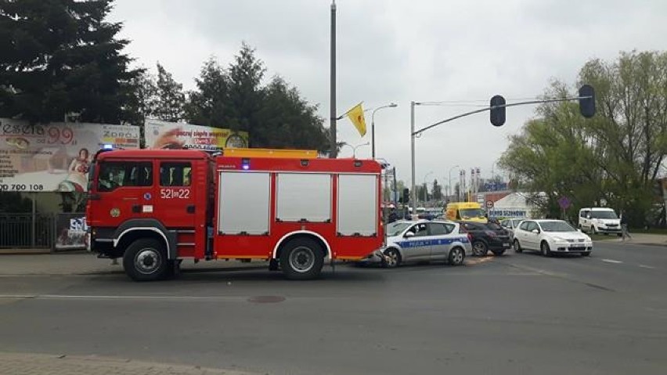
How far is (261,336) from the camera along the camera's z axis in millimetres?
8234

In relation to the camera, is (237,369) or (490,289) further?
(490,289)

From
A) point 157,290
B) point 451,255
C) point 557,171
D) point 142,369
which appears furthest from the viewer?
point 557,171

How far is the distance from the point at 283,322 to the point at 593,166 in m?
49.2

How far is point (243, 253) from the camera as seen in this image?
14.4m

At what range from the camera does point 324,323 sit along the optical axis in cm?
920

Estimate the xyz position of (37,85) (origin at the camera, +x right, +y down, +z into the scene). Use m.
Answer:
(-11.52, -3.97, 23.67)

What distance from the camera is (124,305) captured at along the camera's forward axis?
35.6ft

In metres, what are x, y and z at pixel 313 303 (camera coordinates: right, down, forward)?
(-0.37, 2.13, 11.16)

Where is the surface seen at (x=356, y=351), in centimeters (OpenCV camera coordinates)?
(28, 199, 735)

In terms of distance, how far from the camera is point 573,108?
177 feet

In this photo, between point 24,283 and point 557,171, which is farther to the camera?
point 557,171

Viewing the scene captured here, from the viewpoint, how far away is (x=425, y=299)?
38.8ft

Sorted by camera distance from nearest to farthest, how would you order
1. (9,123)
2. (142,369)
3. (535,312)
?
(142,369)
(535,312)
(9,123)

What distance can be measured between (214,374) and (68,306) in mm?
5983

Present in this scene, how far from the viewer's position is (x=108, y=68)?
2489 cm

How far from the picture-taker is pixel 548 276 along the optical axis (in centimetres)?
1627

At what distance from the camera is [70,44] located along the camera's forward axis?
80.2 feet

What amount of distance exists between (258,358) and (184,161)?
27.3 ft

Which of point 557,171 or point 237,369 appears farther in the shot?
point 557,171

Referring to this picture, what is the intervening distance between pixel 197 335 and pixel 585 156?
50.1 m

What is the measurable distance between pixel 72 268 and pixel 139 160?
484 centimetres

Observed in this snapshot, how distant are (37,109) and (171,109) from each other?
1594 centimetres
